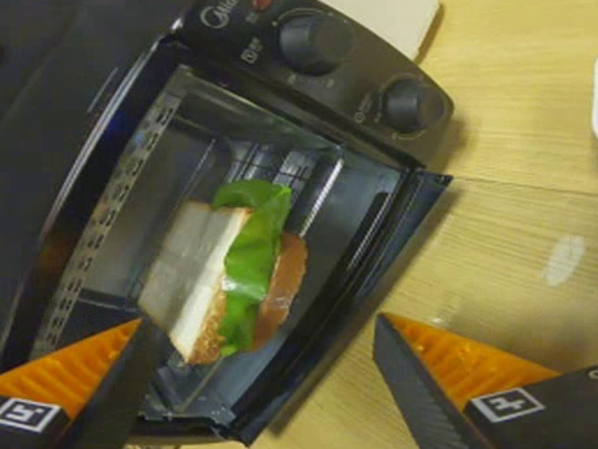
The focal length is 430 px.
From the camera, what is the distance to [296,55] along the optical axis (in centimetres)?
18.7

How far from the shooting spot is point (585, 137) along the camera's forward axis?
195 millimetres

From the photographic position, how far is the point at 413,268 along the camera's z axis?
10.27 inches

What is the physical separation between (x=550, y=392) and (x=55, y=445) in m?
0.114

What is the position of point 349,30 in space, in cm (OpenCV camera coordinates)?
(2.7, -11.0, 19.2)

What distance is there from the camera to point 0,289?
2.050 ft

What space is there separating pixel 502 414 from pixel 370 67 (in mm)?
199

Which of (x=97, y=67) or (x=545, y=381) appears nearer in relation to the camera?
(x=545, y=381)

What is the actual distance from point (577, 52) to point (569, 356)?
0.209 metres

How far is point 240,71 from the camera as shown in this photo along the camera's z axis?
182 mm

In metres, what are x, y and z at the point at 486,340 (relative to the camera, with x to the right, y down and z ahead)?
(0.096, 0.070, 0.198)

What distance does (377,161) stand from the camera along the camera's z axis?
24.9 cm

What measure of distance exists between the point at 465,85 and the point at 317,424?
0.293 meters

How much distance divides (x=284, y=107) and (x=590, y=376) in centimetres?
18.6

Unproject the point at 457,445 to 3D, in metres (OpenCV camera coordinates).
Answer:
(0.037, 0.058, 0.080)

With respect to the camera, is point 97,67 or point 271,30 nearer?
point 271,30

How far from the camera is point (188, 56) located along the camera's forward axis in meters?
0.169

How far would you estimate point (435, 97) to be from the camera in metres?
0.240

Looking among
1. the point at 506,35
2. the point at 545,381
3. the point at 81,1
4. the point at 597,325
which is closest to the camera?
the point at 545,381

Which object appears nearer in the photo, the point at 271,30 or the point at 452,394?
the point at 452,394

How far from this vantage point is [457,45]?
1.034 feet

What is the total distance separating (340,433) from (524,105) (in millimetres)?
262

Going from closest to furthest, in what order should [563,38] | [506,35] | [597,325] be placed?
1. [597,325]
2. [563,38]
3. [506,35]
